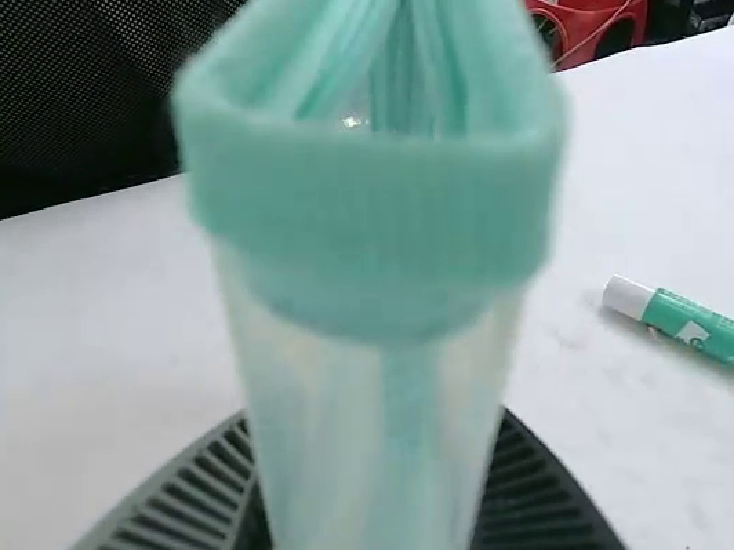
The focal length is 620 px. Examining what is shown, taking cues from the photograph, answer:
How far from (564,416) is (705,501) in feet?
0.182

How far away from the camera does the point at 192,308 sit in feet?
1.058

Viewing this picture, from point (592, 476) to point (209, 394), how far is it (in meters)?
0.164

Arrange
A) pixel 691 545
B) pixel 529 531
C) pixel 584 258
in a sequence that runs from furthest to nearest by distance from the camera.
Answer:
1. pixel 584 258
2. pixel 691 545
3. pixel 529 531

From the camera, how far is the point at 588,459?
246 millimetres

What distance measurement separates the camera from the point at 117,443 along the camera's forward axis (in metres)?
0.267

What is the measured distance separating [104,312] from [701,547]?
286mm

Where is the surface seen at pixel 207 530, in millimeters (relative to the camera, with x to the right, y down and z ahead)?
(-28, 45, 110)

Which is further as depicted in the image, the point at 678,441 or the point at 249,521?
the point at 678,441

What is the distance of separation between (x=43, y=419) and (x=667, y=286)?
0.982 feet

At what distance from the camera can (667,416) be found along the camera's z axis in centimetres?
25.6

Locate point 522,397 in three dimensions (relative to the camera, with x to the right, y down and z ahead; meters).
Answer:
(0.066, 0.052, 0.268)

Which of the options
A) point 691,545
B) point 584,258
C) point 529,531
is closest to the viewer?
point 529,531

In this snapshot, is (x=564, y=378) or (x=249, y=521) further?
(x=564, y=378)

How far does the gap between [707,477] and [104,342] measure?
272mm

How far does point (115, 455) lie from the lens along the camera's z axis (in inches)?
10.35

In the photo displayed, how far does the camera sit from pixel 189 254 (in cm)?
35.3

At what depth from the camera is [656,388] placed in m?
0.266

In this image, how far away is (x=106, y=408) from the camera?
0.922 ft

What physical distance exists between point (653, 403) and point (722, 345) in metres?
0.039

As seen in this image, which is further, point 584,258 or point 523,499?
point 584,258

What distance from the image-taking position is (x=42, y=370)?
301 mm

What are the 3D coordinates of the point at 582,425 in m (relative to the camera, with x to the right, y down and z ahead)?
(0.087, 0.061, 0.256)
